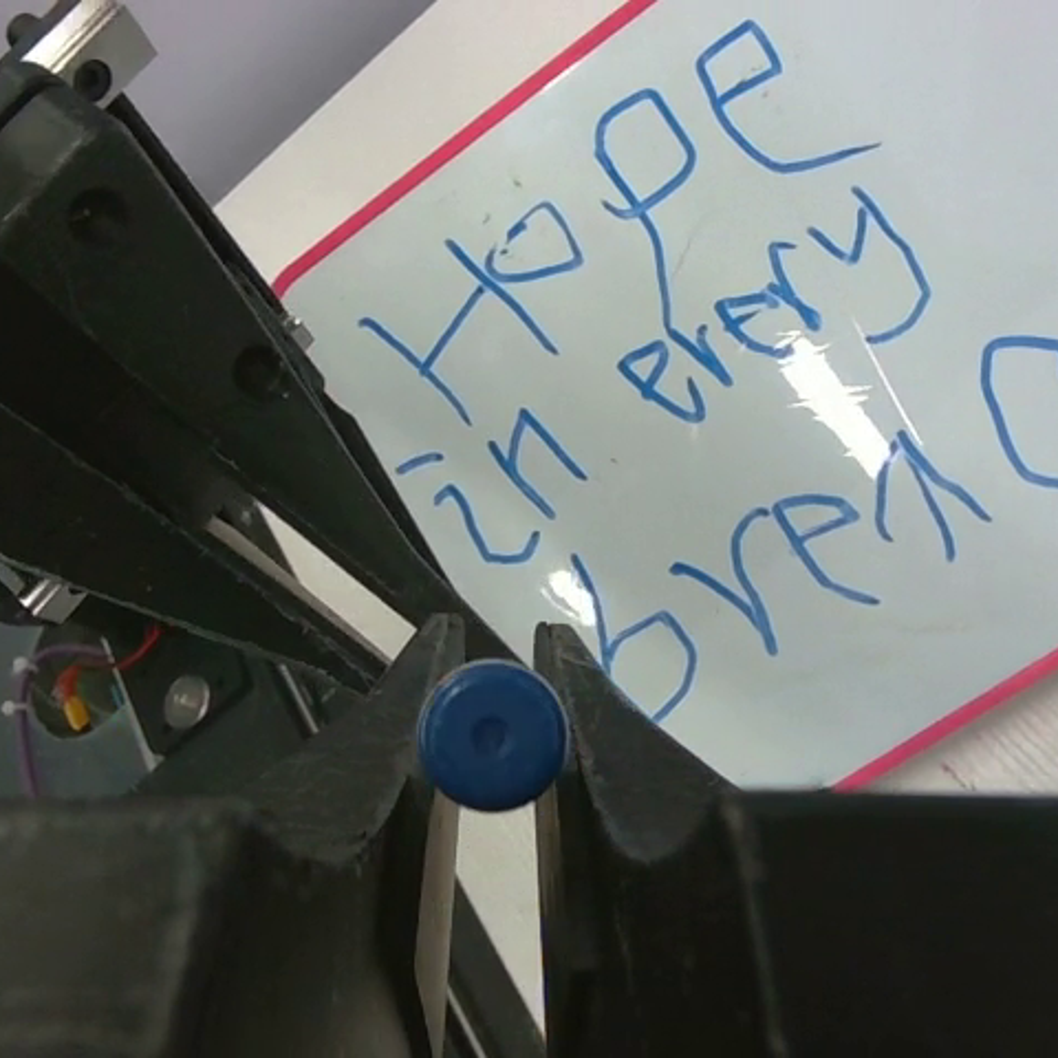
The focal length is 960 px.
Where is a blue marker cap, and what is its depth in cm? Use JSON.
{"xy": [492, 721], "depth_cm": 9.2}
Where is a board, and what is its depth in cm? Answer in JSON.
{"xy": [882, 320], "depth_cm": 33.3}
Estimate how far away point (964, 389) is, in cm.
33.1
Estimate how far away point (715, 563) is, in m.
0.348
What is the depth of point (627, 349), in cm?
34.7
